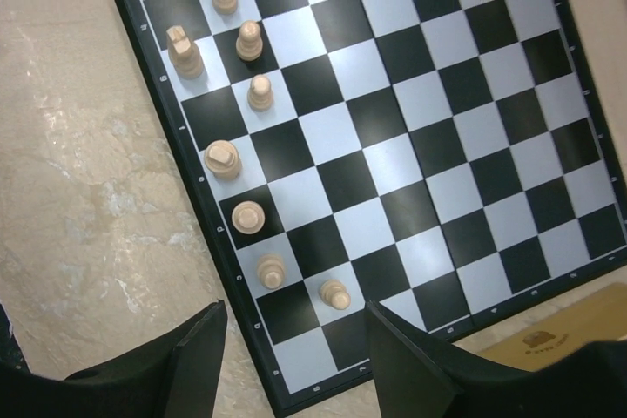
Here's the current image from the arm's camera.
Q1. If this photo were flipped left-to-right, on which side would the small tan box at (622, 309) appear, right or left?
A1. left

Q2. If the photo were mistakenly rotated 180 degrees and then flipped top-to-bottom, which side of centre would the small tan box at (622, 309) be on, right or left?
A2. left

